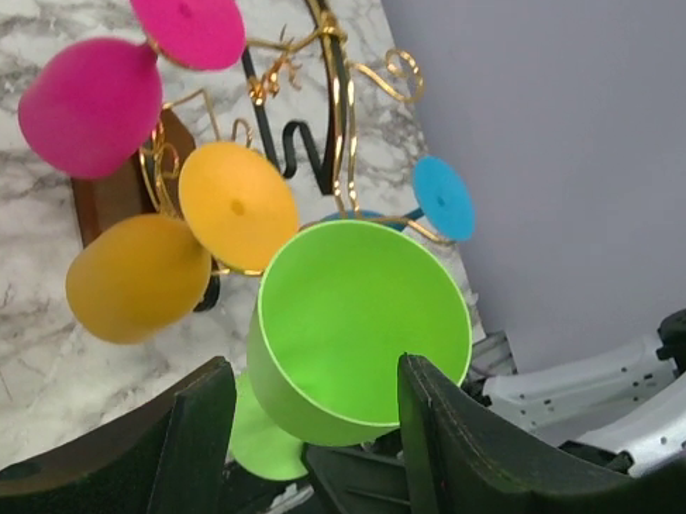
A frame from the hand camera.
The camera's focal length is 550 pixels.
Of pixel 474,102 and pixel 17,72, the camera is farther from pixel 474,102.
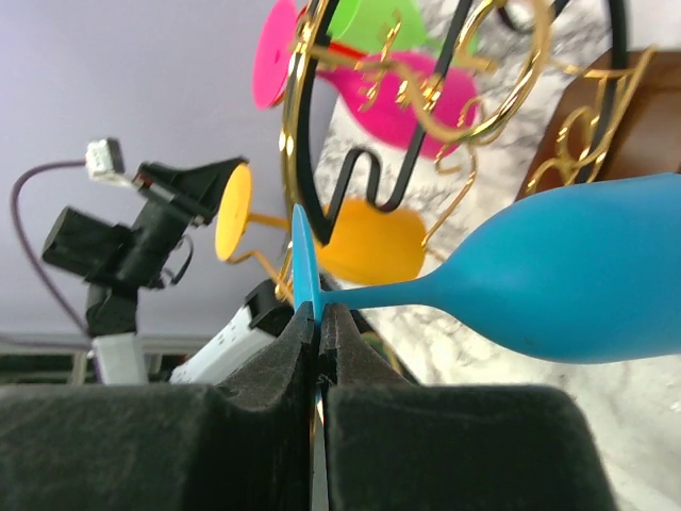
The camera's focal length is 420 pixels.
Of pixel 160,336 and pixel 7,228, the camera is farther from pixel 160,336.
